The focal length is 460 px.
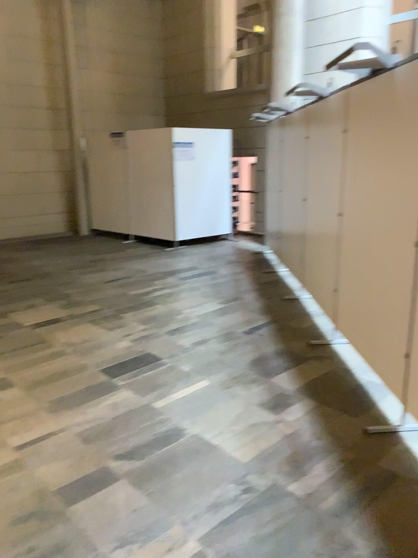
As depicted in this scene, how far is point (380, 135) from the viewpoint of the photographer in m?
2.64

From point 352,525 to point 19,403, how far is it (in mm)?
2055

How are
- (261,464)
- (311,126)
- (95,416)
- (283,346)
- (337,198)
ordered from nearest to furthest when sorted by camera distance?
(261,464), (95,416), (337,198), (283,346), (311,126)

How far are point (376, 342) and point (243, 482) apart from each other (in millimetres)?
1215

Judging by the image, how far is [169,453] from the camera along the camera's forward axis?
94.7 inches

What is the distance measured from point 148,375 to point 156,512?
1.32 meters

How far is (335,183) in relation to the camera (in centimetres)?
351

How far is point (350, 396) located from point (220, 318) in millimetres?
1695

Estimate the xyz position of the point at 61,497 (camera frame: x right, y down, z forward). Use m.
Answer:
(-0.68, 1.00, 2.10)

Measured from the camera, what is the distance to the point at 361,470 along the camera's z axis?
2.26 meters

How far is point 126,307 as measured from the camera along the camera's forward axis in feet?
15.4

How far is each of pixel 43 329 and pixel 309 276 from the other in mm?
2530

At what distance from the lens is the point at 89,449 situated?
244 cm

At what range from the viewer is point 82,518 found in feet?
6.49

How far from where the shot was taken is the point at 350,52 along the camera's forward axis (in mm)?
2309

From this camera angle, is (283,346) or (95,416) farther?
(283,346)

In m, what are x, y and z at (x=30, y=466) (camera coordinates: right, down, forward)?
(-0.90, 0.94, 2.32)

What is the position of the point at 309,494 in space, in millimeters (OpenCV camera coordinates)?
(451, 987, 2104)

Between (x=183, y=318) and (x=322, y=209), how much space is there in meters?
1.62

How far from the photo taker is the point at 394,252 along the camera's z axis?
2.52m

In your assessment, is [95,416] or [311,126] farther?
[311,126]

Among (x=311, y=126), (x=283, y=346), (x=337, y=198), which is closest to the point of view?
(x=337, y=198)
